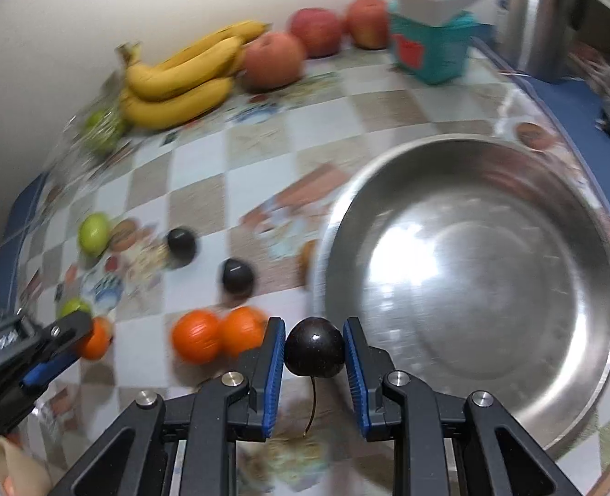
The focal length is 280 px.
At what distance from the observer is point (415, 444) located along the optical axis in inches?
1.99

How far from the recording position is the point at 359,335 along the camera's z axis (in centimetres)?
10.3

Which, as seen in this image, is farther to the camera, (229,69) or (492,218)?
(229,69)

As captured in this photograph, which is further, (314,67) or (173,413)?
(314,67)

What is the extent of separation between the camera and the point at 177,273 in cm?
22.4

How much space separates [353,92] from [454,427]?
0.981 ft

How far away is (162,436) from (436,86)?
1.165ft

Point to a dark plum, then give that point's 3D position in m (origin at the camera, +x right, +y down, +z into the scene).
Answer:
(314, 347), at (0.004, 0.039, 0.107)

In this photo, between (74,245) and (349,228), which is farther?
(74,245)

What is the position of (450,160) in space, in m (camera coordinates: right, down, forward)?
(0.111, -0.068, 0.188)

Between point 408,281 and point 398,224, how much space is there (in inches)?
1.65

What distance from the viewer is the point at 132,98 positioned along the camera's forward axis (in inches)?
11.48

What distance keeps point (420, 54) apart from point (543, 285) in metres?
0.25

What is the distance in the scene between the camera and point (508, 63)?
25.5 centimetres

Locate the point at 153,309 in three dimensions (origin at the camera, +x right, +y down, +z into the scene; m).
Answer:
(-0.132, 0.053, 0.216)

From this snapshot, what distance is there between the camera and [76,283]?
0.25 meters

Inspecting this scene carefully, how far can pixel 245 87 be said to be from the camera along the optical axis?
1.038 ft

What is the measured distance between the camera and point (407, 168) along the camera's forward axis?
0.19 m
